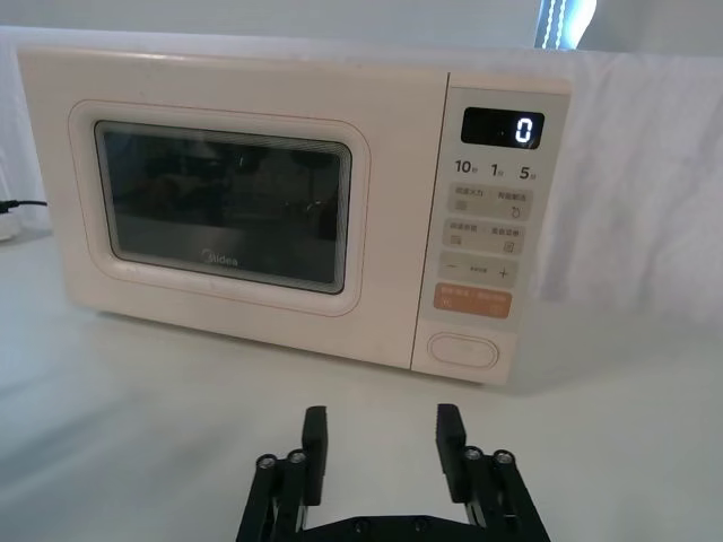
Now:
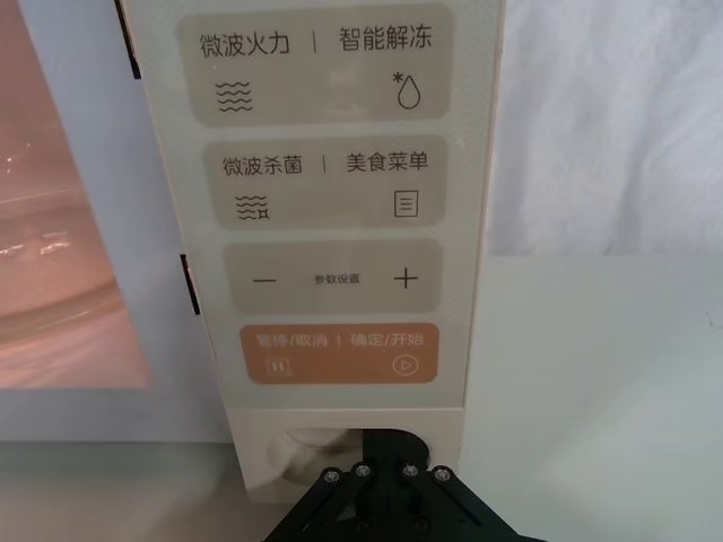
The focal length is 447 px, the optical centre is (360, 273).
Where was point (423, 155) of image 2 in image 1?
[517, 232]
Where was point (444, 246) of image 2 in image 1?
[519, 263]
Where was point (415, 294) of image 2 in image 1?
[505, 280]
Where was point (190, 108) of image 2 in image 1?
[446, 206]
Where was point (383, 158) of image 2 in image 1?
[504, 231]
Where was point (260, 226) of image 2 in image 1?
[456, 246]
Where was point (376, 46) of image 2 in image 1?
[508, 198]
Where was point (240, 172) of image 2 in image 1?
[455, 227]
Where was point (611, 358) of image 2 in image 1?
[602, 359]
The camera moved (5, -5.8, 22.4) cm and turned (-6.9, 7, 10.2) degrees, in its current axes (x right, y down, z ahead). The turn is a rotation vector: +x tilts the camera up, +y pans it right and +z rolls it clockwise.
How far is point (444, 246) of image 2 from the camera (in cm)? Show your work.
In image 1: (519, 263)
Lens distortion: small
Corrected for the turn = (519, 263) rotated by (6.9, -7, -10.2) degrees = (453, 187)
Parallax in y = 187 − 246 = -59 px
Pixels from centre = 187 − 273 = -86 px
Depth = (focal length × move down − pixels from centre × move ahead) / parallax = (447 × (-5.8) − (-86) × 22.4) / (-59) = (-2592.6 − (-1926.4)) / (-59) = -666.2 / (-59) = 11.3 cm
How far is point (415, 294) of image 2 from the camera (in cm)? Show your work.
In image 1: (505, 280)
Lens distortion: small
Corrected for the turn = (505, 280) rotated by (6.9, -7, -10.2) degrees = (442, 206)
Parallax in y = 206 − 294 = -88 px
Pixels from centre = 206 − 273 = -67 px
Depth = (focal length × move down − pixels from centre × move ahead) / parallax = (447 × (-5.8) − (-67) × 22.4) / (-88) = (-2592.6 − (-1500.8)) / (-88) = -1091.8 / (-88) = 12.4 cm
